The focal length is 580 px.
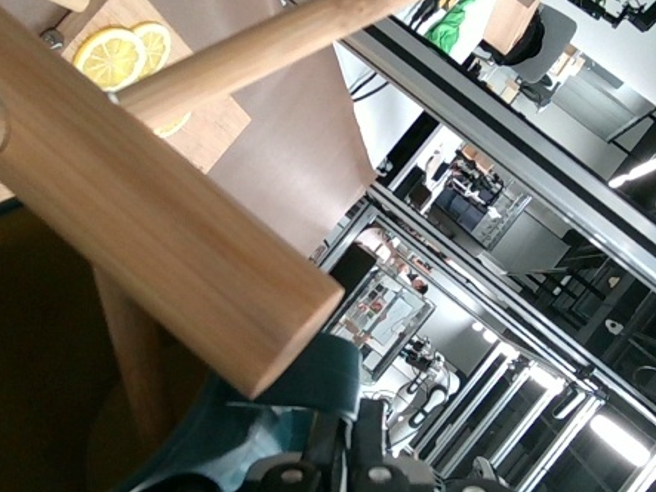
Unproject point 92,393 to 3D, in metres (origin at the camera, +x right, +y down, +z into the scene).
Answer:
(-0.075, 0.047, 0.194)

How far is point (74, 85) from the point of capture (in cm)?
10.3

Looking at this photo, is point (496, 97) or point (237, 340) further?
point (496, 97)

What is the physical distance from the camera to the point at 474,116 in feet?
1.71

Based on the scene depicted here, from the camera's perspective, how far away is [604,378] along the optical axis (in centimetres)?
155.2

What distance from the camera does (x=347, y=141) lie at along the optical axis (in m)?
1.24

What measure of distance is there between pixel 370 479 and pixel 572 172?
45.4 centimetres

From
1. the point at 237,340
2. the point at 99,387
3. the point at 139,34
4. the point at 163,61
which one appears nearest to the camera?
the point at 237,340

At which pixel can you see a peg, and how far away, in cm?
(308,14), 12.1 cm

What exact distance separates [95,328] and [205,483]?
3.62 inches

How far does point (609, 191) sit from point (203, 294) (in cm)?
49.0

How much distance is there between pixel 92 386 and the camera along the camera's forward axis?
194mm

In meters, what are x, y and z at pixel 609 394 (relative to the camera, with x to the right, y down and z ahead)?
(0.860, 0.455, 1.679)

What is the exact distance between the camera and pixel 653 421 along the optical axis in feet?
4.83

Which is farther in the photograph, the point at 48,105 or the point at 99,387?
the point at 99,387

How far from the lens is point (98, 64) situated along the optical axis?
43.6cm

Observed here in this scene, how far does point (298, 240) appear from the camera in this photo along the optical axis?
58.28 inches

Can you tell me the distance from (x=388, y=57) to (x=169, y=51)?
19.6 cm
